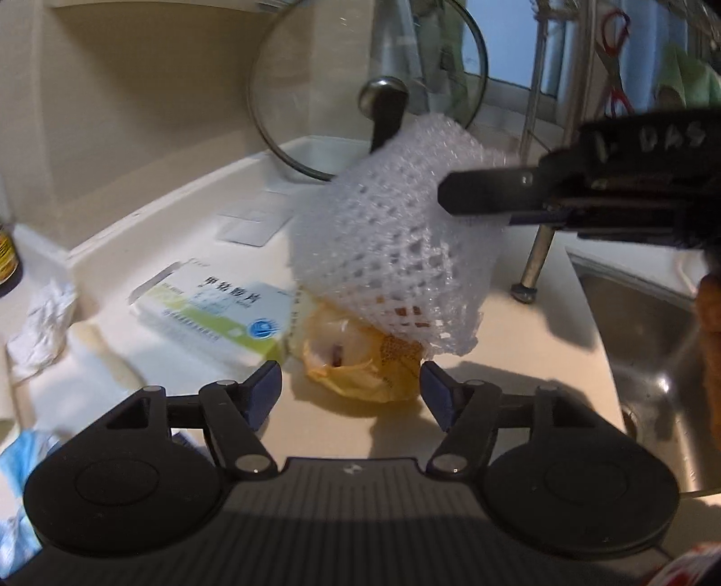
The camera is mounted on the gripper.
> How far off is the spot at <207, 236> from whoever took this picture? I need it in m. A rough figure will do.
Approximately 0.34 meters
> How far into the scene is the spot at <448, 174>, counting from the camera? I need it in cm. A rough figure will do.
Approximately 13 centimeters
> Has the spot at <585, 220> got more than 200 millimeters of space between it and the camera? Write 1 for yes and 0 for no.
0
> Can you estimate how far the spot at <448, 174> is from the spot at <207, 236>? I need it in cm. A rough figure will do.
Approximately 29 centimeters
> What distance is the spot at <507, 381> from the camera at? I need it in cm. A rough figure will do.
Approximately 21 centimeters
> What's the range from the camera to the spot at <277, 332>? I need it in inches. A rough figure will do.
Approximately 8 inches
